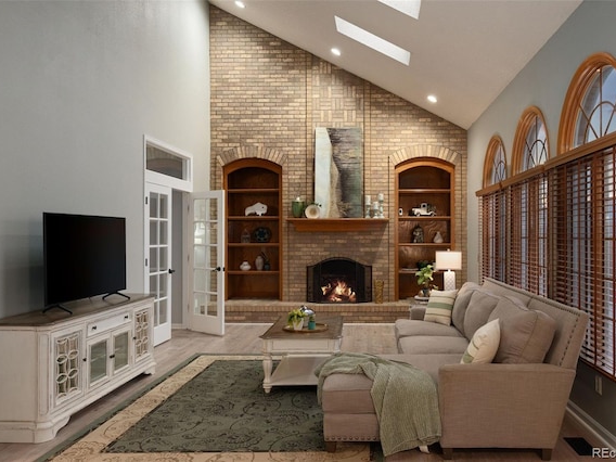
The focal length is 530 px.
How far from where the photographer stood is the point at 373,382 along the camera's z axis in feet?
10.7

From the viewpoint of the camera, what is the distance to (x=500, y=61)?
17.8ft

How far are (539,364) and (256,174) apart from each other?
6703 mm

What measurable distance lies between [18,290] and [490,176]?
19.2 ft

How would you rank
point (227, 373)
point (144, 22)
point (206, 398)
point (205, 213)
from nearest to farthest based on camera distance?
point (206, 398), point (227, 373), point (144, 22), point (205, 213)

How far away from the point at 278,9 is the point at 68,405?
5711 millimetres

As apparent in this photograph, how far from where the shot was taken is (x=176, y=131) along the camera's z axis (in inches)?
288

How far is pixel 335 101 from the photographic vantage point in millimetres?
8713

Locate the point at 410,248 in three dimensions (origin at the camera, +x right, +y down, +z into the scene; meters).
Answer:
(1.75, 0.31, 9.01)

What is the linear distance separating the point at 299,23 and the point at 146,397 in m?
5.41

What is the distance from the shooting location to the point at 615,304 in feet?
10.8

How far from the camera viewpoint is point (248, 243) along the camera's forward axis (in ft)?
29.4

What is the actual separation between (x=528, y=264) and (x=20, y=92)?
4662 mm

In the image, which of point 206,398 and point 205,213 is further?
point 205,213

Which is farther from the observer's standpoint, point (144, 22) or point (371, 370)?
point (144, 22)

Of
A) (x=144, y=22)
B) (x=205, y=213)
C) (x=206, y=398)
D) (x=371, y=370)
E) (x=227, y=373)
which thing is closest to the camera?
(x=371, y=370)

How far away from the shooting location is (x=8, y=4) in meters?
3.96

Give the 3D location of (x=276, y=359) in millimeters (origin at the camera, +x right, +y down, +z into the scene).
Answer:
(-349, 1404, 5779)

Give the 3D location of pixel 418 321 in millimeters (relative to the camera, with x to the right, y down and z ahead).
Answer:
(1164, 957, 5570)

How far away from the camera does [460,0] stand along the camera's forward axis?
4.57m

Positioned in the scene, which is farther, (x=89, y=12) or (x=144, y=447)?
(x=89, y=12)

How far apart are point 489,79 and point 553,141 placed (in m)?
1.78

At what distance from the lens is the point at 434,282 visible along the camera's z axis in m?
8.88
